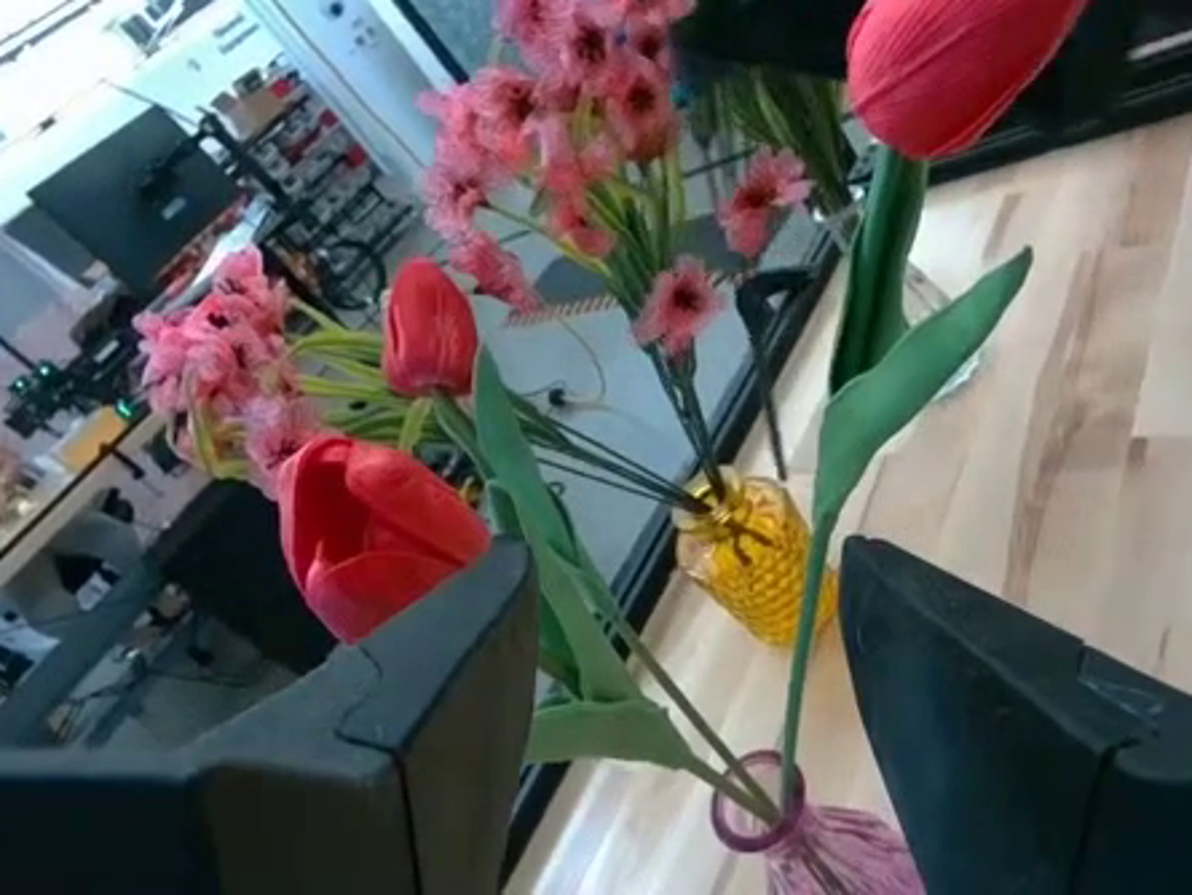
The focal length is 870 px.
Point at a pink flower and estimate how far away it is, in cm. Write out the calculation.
Pixel: (679, 306)
Edges: (647, 345), (705, 271)
Size in pixels = √((705 - 647)² + (345 - 271)²) = 94 px
True size ≈ 3.1 cm
Distance from the camera = focal length · true size / size in pixels = 870 · 3.1 / 94 = 28.7 cm
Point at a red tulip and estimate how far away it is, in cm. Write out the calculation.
Pixel: (381, 529)
Edges: (293, 570), (433, 471)
Size in pixels = √((433 - 293)² + (570 - 471)²) = 171 px
True size ≈ 2.6 cm
Distance from the camera = focal length · true size / size in pixels = 870 · 2.6 / 171 = 13.2 cm
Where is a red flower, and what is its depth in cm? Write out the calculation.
Pixel: (429, 317)
Edges: (431, 261), (431, 392)
Size in pixels = 392 - 261 = 131 px
True size ≈ 4.2 cm
Distance from the camera = focal length · true size / size in pixels = 870 · 4.2 / 131 = 27.9 cm
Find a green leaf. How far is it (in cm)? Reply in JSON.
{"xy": [625, 732], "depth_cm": 20.5}
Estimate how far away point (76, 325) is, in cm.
330.5
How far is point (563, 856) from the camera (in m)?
0.477
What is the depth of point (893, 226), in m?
0.174
